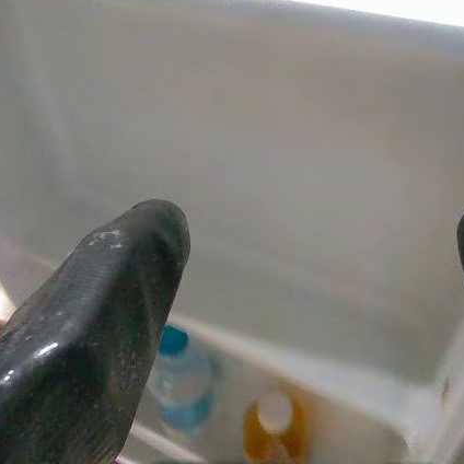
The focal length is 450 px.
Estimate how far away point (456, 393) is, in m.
0.242
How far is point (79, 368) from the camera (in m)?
0.057
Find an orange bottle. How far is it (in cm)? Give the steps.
Pixel: (275, 420)
Edges: (244, 427), (306, 427)
Span in pixels = 306 - 244 = 62 px
True span ≈ 5.6 cm
Depth = focal length · true span / span in pixels = 450 · 5.6 / 62 = 40.6 cm
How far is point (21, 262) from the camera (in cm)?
36.6
